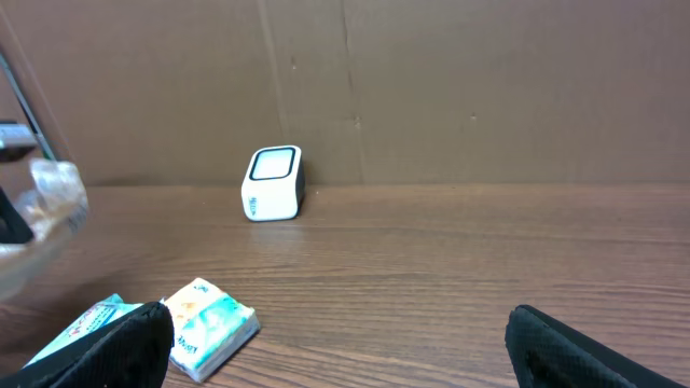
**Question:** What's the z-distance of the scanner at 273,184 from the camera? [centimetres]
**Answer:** roughly 55.3 cm

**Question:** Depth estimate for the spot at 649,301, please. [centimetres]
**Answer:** roughly 32.5 cm

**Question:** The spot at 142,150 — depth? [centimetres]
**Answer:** roughly 79.9 cm

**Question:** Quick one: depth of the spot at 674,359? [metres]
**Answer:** roughly 0.271 m

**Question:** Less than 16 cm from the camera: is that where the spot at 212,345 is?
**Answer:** no

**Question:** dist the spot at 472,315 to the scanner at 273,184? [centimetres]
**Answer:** roughly 34.5 cm

